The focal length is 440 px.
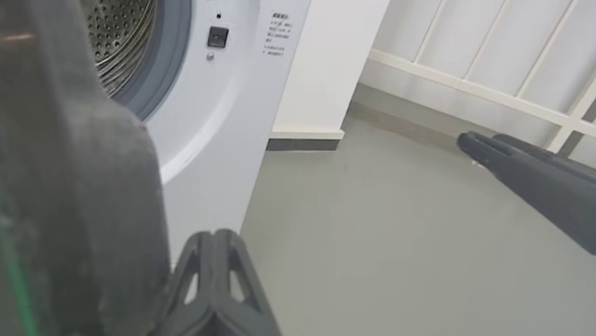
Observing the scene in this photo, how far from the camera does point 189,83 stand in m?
0.513

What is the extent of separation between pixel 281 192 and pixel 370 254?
0.282 meters

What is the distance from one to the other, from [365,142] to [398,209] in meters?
0.399

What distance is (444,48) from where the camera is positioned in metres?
1.944

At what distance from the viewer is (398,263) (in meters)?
1.062

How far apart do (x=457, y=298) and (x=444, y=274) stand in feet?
0.250

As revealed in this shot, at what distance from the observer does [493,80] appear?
190.6 cm

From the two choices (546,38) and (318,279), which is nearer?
(318,279)

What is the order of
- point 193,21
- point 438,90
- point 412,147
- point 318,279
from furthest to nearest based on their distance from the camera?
1. point 438,90
2. point 412,147
3. point 318,279
4. point 193,21

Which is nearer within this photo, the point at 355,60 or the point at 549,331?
the point at 549,331

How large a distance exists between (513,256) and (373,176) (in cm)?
43.5

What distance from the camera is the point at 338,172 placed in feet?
4.465

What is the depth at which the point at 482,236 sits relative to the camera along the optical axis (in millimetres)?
1288

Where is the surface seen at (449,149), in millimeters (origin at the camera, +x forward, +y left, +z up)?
(1786, -563, 65)

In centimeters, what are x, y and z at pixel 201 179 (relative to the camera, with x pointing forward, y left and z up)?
(57.1, 12.8, -1.4)

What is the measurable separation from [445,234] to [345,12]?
656mm

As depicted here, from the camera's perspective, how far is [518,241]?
133.1 cm

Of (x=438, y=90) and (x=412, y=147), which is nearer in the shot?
(x=412, y=147)

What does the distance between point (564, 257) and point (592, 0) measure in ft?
2.981

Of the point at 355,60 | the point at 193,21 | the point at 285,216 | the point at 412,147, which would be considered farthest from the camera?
the point at 412,147

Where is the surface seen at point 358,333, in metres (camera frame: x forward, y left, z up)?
(0.828, -0.112, -0.312)

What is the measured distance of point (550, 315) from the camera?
1.066m

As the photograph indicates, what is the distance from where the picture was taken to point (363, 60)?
137.8cm
